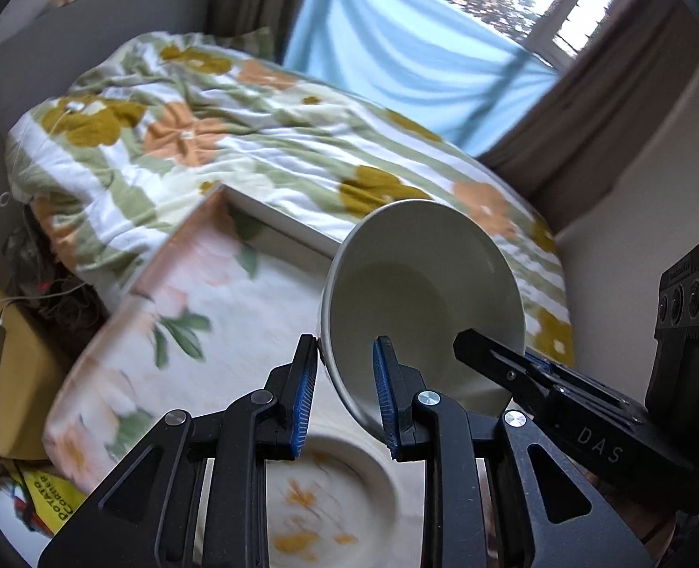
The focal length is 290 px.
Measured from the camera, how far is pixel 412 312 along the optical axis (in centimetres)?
15.9

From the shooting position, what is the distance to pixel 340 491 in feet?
0.73

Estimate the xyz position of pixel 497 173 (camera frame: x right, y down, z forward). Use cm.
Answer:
(73.6, -54.1, 120.8)

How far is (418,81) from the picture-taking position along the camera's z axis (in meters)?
1.07

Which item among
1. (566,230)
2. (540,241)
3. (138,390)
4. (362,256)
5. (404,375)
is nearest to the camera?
(404,375)

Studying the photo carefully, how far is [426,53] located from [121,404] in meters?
1.50

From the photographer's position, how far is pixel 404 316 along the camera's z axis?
15.8cm

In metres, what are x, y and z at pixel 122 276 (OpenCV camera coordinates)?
(-0.423, -0.009, 0.412)

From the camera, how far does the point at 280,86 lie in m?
0.86

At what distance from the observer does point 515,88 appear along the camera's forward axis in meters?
0.97

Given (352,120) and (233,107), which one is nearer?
(233,107)

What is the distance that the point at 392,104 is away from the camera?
1172mm

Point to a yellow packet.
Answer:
(48, 499)

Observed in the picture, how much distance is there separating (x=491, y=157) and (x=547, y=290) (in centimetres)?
70.1

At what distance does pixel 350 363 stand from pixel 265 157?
0.70 meters

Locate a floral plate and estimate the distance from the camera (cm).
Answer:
[327,513], 20.6 cm

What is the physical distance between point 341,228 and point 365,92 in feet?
3.00

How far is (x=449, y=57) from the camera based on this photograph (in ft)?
3.11

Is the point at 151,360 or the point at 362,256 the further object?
the point at 151,360
